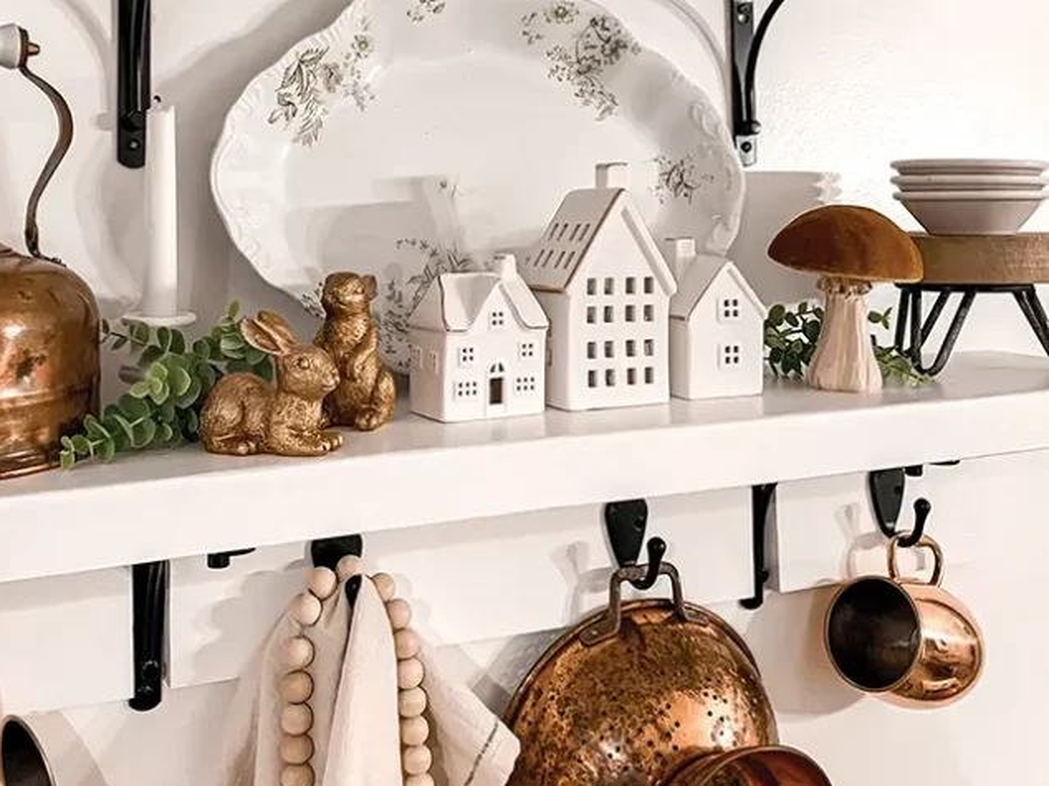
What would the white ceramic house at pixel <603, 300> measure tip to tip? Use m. 0.15 m
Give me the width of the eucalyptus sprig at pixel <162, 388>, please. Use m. 0.08 m
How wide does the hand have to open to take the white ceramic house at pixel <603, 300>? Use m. 0.08 m
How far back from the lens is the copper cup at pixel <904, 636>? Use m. 1.36 m
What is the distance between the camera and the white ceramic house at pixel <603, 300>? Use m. 1.18 m
